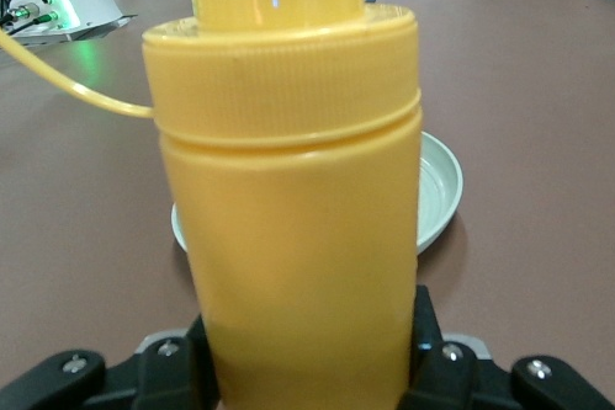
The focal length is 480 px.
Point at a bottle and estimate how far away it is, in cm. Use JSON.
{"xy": [285, 90], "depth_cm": 7.6}
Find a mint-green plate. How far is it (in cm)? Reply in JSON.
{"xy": [441, 171], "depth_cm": 35.2}
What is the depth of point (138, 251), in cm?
32.4
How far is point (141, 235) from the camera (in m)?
0.341
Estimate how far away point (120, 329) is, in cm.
26.5
